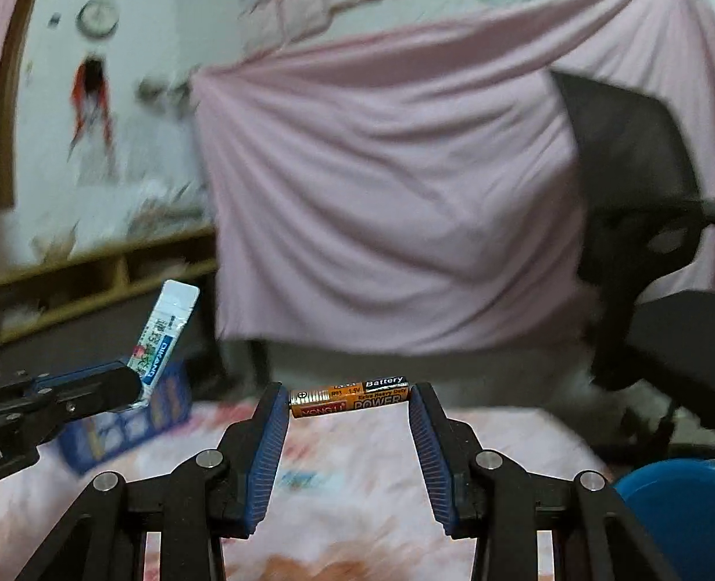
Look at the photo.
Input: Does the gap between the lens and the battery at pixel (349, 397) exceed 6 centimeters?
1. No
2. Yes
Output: 2
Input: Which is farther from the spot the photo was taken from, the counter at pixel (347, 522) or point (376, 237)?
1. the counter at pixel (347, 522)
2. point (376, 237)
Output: 2
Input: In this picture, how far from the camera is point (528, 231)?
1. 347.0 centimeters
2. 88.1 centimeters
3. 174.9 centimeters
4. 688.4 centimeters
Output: 2
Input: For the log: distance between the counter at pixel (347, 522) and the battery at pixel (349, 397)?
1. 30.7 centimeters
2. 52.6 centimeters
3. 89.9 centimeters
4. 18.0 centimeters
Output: 4
